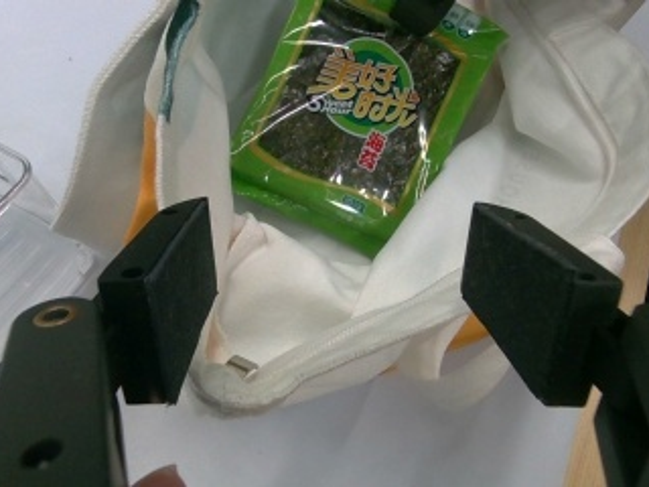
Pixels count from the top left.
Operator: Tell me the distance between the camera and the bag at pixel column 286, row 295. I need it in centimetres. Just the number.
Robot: 18.4
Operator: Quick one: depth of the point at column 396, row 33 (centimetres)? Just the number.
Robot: 23.5
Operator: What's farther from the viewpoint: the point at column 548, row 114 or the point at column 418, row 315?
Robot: point at column 548, row 114
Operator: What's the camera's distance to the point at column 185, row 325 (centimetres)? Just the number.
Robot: 8.9
